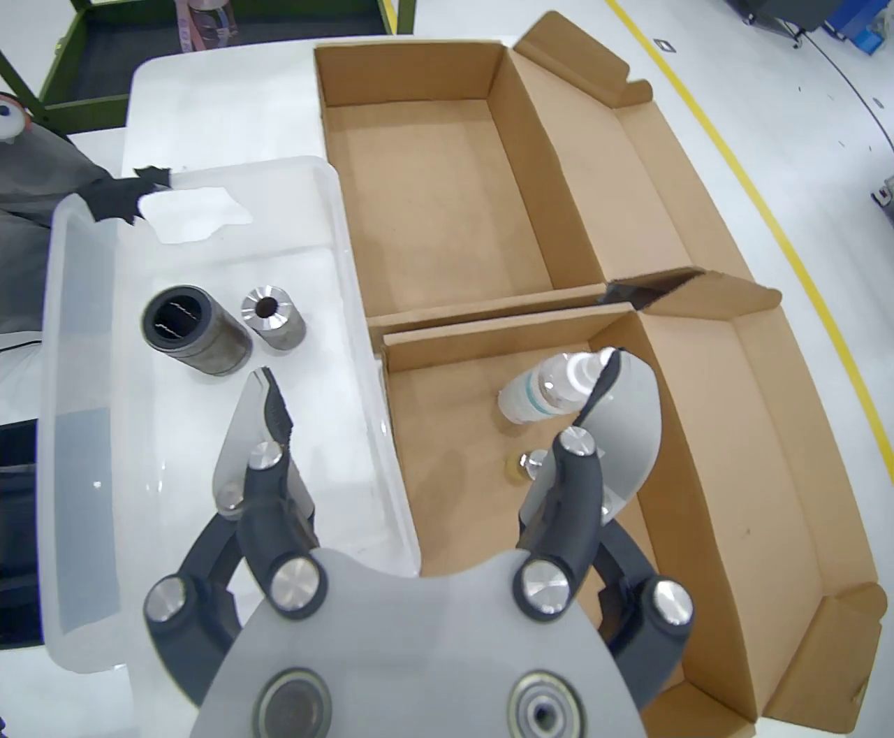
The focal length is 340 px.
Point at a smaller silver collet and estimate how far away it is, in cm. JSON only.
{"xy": [275, 321], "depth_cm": 25.5}
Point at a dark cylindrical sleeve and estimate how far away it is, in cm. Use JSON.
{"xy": [195, 339], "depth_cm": 22.4}
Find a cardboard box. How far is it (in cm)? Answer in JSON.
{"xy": [733, 432], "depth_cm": 28.4}
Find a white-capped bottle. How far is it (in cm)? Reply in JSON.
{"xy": [549, 388], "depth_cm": 21.5}
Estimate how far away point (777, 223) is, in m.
1.370
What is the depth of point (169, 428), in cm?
26.9
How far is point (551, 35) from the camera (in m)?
0.355
